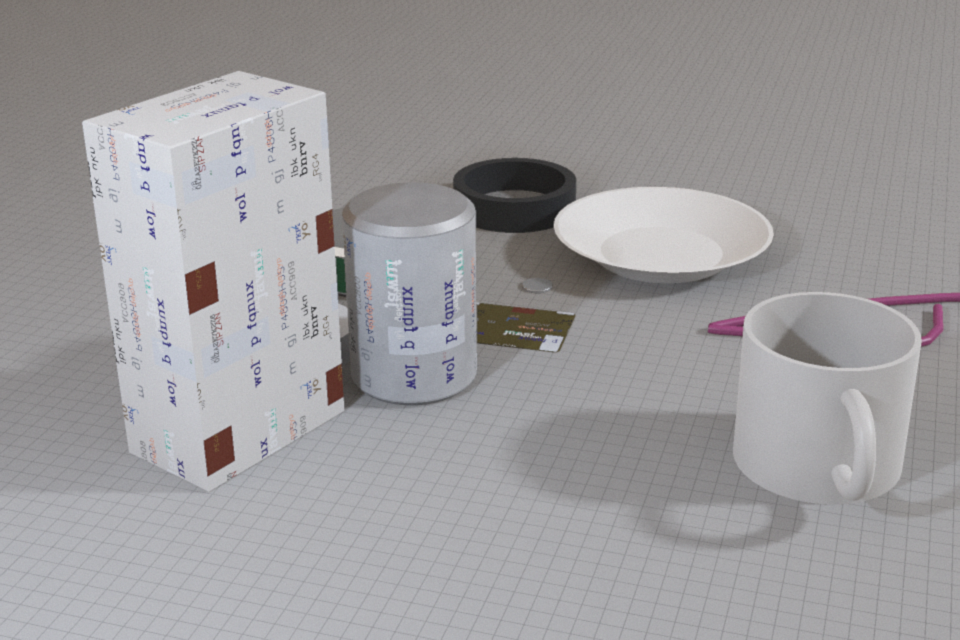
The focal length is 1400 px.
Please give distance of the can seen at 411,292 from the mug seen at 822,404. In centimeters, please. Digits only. 22.6
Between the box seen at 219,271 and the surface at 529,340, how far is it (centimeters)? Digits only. 24.5
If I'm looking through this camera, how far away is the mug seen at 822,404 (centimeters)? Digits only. 68.3
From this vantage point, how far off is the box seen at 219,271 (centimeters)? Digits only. 68.3
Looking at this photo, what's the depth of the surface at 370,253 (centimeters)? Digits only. 75.7
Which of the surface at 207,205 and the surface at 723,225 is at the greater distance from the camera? surface at 723,225
